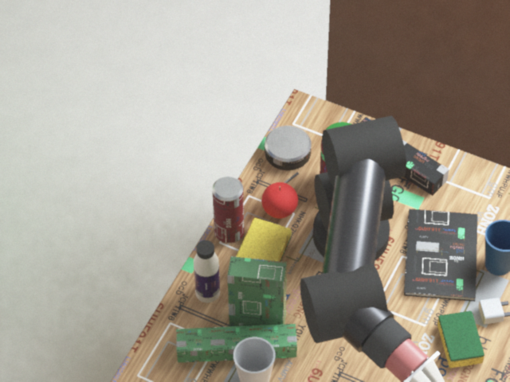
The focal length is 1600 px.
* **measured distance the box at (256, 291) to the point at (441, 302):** 1.1 feet
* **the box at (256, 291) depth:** 8.6 feet
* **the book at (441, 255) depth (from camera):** 9.2 feet
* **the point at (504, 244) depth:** 9.1 feet
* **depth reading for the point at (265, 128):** 12.7 feet
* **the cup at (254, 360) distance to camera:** 8.7 feet
